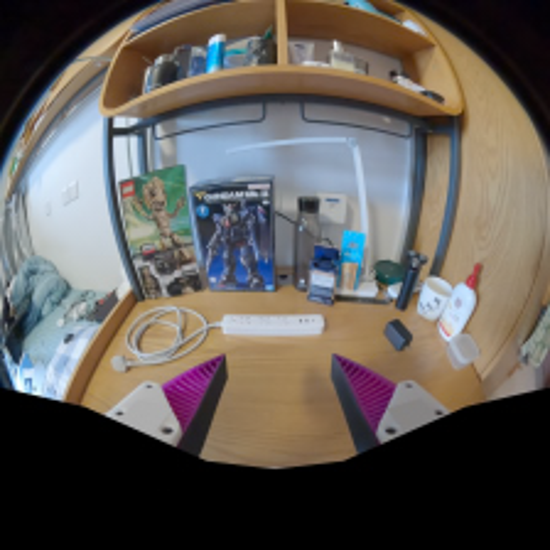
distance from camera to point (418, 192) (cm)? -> 53.5
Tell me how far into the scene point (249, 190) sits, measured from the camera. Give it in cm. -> 44.1
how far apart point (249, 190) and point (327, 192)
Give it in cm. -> 28.6
